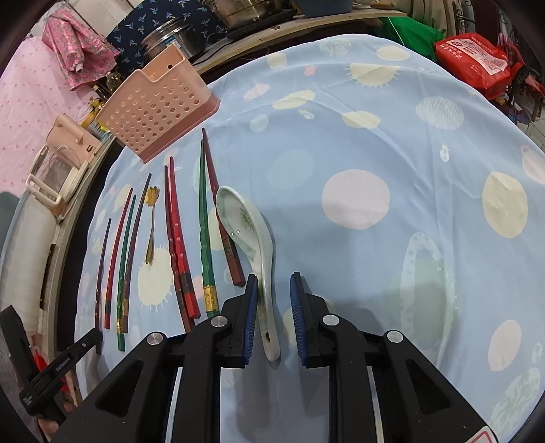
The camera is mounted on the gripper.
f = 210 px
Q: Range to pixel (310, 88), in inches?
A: 8 inches
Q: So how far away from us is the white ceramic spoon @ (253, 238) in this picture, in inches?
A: 6 inches
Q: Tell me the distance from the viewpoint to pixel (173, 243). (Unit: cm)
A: 19 centimetres
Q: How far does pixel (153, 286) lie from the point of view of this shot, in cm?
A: 18 centimetres
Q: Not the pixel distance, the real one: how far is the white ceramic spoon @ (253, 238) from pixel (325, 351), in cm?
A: 9 centimetres
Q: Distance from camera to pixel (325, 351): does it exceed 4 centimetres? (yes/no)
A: yes
